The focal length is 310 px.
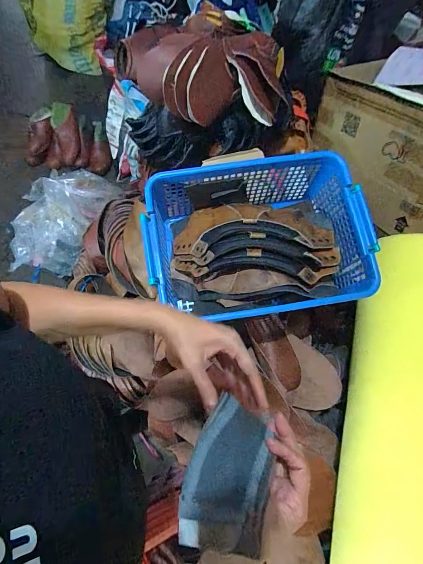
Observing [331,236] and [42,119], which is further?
[42,119]

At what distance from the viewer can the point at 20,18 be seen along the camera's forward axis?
1.58m

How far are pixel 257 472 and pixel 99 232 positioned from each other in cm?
92.0

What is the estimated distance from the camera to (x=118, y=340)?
98.1 cm

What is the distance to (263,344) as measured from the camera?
0.72 m

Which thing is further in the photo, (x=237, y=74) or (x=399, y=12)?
(x=399, y=12)

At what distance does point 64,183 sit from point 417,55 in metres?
1.36

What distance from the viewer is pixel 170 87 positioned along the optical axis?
0.77 meters

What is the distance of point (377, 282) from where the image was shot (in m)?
0.59

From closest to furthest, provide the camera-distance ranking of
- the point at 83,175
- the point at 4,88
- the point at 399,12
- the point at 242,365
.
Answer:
the point at 242,365 < the point at 399,12 < the point at 83,175 < the point at 4,88

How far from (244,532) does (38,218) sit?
1.31m

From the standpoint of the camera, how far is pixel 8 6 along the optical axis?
1585 millimetres

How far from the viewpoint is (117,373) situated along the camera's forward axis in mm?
1057

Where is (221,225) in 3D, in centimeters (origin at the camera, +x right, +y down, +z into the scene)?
(2.0, -12.1, 67.8)

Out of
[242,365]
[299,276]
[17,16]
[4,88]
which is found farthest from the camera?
[4,88]

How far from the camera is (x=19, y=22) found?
1580 mm

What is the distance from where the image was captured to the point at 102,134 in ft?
4.90

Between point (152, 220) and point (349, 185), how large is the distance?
40.7cm

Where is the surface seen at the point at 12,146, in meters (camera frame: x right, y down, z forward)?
(-0.982, -0.667, 1.519)

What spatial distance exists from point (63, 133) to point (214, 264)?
1.27m

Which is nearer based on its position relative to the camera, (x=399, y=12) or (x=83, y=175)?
(x=399, y=12)

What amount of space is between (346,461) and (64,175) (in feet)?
4.93

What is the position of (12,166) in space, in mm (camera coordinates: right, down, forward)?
(-972, -564, 1499)
